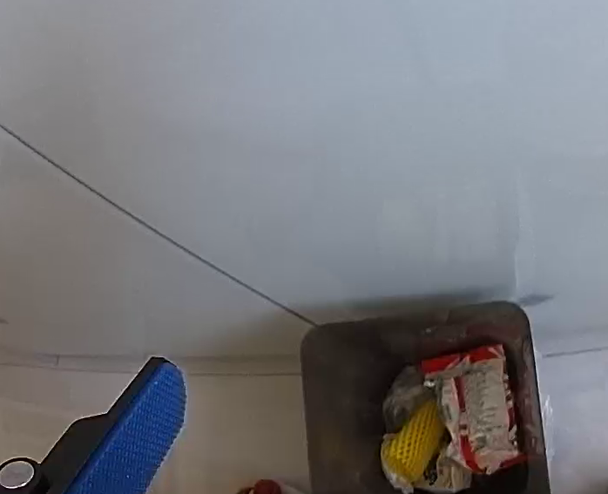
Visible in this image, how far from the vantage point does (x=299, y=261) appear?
0.386 metres

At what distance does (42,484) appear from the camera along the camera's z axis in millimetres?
70

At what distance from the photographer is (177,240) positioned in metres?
0.358

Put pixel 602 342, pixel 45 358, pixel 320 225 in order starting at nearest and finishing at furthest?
pixel 320 225 < pixel 602 342 < pixel 45 358

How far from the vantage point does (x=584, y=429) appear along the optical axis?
61.3 centimetres

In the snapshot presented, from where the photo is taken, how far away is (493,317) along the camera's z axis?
408 mm

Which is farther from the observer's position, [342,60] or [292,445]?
[292,445]

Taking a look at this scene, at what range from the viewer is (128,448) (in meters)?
0.087

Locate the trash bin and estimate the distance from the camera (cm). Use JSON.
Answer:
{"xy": [327, 431], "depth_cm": 45.6}

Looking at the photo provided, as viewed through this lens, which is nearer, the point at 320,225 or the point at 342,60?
the point at 342,60

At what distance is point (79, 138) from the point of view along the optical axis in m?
0.242

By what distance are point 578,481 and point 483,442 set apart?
255mm

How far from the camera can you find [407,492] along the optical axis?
1.767 ft

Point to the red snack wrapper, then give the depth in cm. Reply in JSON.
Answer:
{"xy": [484, 414], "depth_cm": 48.4}

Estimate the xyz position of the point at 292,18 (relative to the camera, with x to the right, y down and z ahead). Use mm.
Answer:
(-6, -75, 166)

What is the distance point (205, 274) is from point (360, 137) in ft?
0.759

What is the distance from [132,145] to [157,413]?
177mm

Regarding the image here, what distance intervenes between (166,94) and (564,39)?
154 mm

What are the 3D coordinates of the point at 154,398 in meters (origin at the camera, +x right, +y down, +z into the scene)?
(-0.029, 0.029, 0.098)
